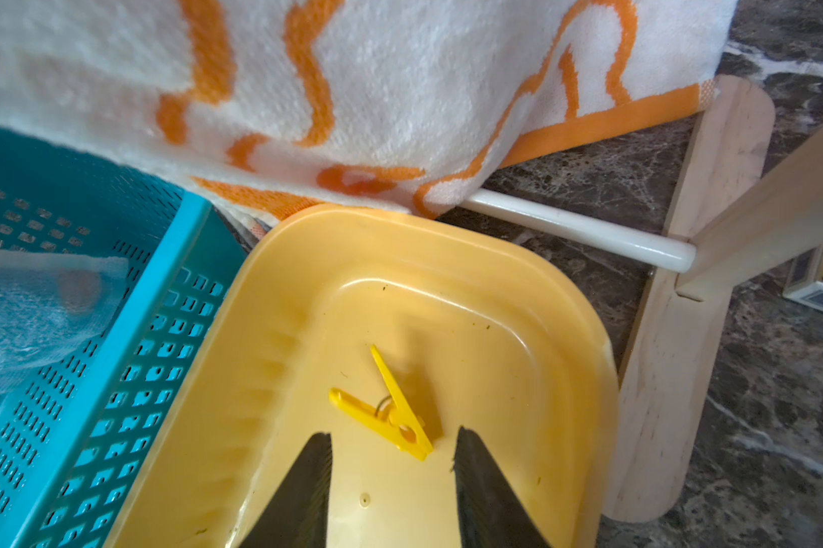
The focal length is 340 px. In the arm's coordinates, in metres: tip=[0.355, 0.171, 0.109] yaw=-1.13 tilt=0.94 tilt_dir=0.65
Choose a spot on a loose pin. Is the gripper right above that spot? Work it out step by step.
Loose pin: pixel (398, 416)
Spot straight below the gripper: (435, 440)
Offset right in the image ≈ -0.017 m
Offset up in the image ≈ 0.010 m
Image right, in the arm's axes = (cos(yaw), sin(yaw)) = (cos(-1.13), sin(-1.13)) = (0.427, -0.904)
Image up, in the arm's axes = (-sin(yaw), cos(yaw)) = (0.904, 0.427)
Move = offset right × image right + offset up × image up = -0.017 × (0.427, -0.904) + 0.010 × (0.904, 0.427) = (0.002, 0.020) m
Goal = tip + move = (0.355, 0.171) + (0.002, 0.020) = (0.357, 0.191) m
Length of the move = √(0.002² + 0.020²) = 0.02010 m
Lined up (within 0.02 m)? 0.02010 ≥ 0.02, so no
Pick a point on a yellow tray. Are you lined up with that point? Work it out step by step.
Yellow tray: pixel (431, 230)
Spot straight below the gripper: (435, 440)
Offset right in the image ≈ 0.012 m
Offset up in the image ≈ 0.079 m
Image right, in the arm's axes = (cos(yaw), sin(yaw)) = (cos(-1.13), sin(-1.13)) = (0.427, -0.904)
Image up, in the arm's axes = (-sin(yaw), cos(yaw)) = (0.904, 0.427)
Move = offset right × image right + offset up × image up = 0.012 × (0.427, -0.904) + 0.079 × (0.904, 0.427) = (0.077, 0.023) m
Goal = tip + move = (0.355, 0.171) + (0.077, 0.023) = (0.432, 0.194) m
Length of the move = √(0.077² + 0.023²) = 0.080 m
Lined up (within 0.02 m)? 0.080 ≥ 0.02, so no
